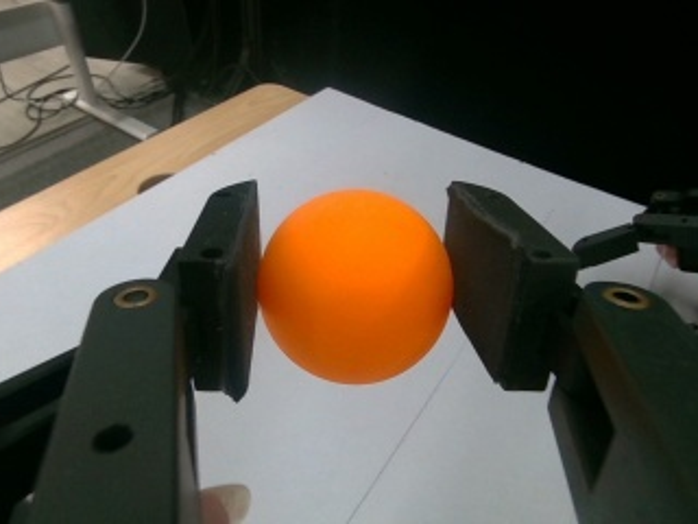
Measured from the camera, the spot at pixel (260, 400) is 28.0 centimeters away.
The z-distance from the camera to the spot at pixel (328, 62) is 153.2 centimeters.
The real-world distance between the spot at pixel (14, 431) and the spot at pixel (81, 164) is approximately 178.7 centimeters.
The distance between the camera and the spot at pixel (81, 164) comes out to 157.7 centimeters.
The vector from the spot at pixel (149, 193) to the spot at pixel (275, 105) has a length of 24.5 centimeters.
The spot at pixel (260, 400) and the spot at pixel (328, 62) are 145.1 centimeters apart.
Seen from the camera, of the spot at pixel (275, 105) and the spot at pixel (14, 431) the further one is the spot at pixel (275, 105).
